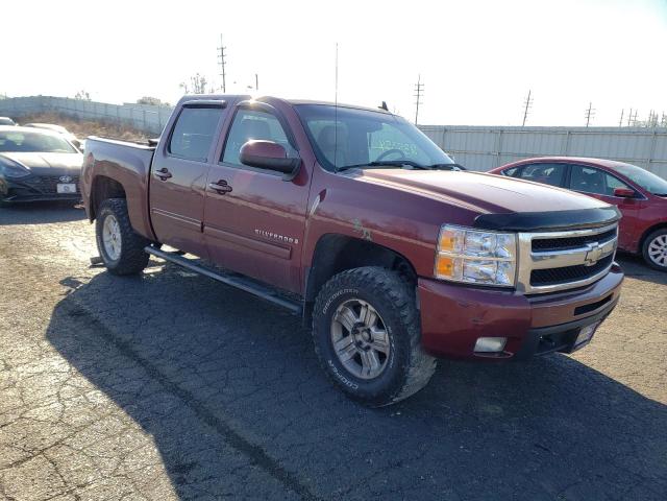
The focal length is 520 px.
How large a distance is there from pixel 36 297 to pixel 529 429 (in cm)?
450

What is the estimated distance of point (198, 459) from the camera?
106 inches

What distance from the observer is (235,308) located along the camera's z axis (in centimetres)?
498

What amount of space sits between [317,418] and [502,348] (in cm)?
118

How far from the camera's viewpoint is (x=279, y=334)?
4402 millimetres

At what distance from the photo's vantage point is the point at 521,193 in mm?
3285

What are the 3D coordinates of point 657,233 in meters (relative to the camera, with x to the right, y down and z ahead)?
(4.58, -0.24, 7.29)

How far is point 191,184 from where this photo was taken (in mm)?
4512

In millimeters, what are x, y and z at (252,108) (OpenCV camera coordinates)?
(-663, -1169, 4234)

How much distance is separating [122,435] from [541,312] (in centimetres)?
240

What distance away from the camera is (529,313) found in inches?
109

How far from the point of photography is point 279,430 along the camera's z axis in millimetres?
2986

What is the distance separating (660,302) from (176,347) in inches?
203

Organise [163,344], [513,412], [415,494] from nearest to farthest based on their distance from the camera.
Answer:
[415,494], [513,412], [163,344]

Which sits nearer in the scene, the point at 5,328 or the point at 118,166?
the point at 5,328

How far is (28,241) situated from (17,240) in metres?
0.18

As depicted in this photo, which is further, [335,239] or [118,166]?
[118,166]

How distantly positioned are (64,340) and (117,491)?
6.58ft

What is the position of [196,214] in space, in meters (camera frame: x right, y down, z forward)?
(-1.19, -0.31, 4.49)

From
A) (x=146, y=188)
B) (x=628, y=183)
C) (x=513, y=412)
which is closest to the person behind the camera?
(x=513, y=412)

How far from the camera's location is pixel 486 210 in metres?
2.82

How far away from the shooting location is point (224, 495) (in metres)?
2.44

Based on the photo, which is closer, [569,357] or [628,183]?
[569,357]
